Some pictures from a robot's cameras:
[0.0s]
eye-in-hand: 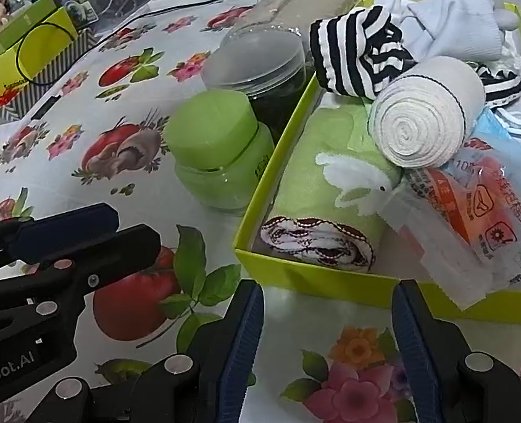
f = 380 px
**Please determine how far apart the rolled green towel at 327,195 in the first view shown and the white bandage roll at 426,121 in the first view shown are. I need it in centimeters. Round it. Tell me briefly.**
About 6cm.

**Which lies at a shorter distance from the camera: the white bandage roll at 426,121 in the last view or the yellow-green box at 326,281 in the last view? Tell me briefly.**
Pretty sure it's the white bandage roll.

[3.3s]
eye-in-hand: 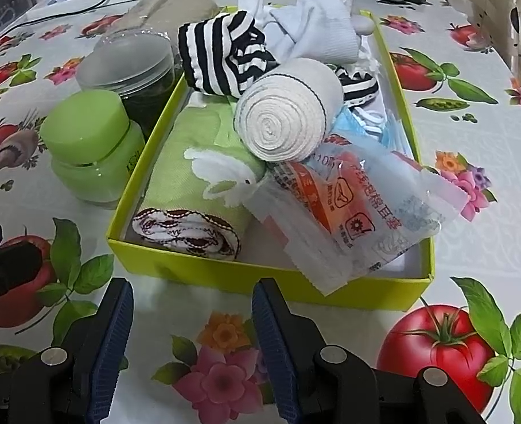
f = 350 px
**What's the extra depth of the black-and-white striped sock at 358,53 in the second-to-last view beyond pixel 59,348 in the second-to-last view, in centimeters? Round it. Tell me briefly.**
8cm.

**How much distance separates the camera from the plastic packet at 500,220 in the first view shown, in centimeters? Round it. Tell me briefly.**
13cm.

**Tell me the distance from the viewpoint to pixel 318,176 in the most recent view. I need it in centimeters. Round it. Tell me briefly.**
The depth is 15cm.

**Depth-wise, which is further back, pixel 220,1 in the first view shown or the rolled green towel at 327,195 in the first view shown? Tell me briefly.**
Pixel 220,1 in the first view shown.

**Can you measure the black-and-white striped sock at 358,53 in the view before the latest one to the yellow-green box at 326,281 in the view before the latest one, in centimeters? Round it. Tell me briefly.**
The distance is about 11cm.

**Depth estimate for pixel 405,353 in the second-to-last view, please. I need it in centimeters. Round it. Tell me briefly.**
About 10cm from the camera.

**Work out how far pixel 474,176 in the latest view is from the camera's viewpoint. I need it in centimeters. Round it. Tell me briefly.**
Close to 21cm.

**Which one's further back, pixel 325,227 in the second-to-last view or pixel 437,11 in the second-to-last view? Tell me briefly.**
Probably pixel 437,11 in the second-to-last view.

